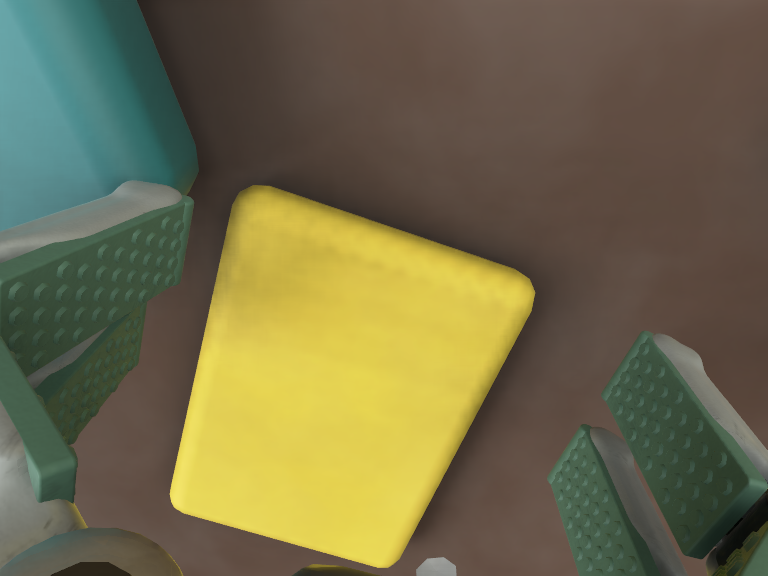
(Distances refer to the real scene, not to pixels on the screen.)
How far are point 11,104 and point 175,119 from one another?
36 mm

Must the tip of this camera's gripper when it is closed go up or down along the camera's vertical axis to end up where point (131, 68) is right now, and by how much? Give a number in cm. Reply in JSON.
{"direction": "up", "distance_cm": 6.0}

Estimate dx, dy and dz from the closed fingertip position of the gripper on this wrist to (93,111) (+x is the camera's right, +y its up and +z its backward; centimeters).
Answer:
(-5.6, 4.9, 2.6)

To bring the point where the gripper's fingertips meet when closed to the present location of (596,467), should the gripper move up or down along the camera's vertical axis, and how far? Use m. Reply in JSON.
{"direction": "down", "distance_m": 0.028}

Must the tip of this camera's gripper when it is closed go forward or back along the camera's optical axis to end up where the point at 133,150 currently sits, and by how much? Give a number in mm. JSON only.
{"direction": "back", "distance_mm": 20}

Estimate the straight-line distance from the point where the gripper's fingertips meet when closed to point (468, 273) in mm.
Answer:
35

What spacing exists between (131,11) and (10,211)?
0.051 metres

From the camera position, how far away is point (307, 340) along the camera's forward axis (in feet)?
0.538

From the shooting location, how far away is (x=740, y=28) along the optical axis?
0.136m

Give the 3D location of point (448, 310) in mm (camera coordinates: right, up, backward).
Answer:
(18, -6, -157)

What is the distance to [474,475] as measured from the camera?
8.13 inches

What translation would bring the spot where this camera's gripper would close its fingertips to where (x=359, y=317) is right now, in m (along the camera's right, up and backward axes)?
(-0.006, 0.006, -0.024)

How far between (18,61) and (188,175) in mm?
42

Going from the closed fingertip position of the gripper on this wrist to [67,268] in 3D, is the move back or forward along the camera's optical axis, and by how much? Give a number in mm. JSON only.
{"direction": "back", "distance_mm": 51}

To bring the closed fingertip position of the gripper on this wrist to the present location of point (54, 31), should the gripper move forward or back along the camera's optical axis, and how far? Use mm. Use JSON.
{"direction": "back", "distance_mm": 33}

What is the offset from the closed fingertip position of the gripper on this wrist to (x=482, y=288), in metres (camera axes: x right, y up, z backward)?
(0.028, 0.014, -0.018)

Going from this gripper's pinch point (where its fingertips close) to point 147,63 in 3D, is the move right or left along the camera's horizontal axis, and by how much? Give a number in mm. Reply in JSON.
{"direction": "left", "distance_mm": 52}

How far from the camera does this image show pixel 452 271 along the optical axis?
0.502 feet

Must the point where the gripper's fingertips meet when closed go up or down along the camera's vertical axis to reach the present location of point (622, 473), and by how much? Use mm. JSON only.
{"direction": "down", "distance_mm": 29}

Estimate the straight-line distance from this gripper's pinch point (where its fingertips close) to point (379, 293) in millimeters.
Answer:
24
